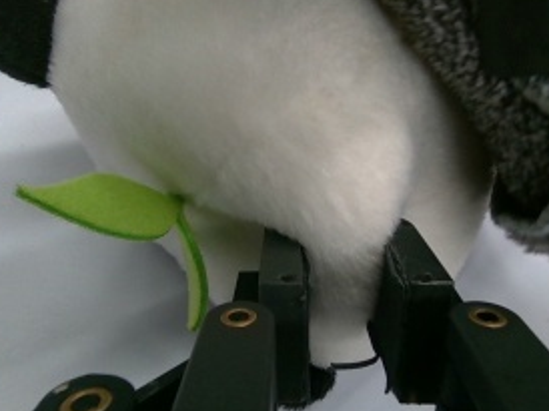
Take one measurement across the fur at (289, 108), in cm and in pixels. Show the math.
Actual size ≈ 6.0 cm
Opposite edges: (187, 199), (388, 21)
Apparent size = √((388 - 187)² + (199 - 21)²) = 268 px
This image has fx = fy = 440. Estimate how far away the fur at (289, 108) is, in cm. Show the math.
Depth = focal length · actual size / apparent size = 440 · 6.0 / 268 = 9.9 cm
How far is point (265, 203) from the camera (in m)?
0.090
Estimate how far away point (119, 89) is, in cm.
9.9
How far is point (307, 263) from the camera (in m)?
0.091
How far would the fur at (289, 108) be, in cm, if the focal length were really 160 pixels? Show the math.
Depth = focal length · actual size / apparent size = 160 · 6.0 / 268 = 3.6 cm
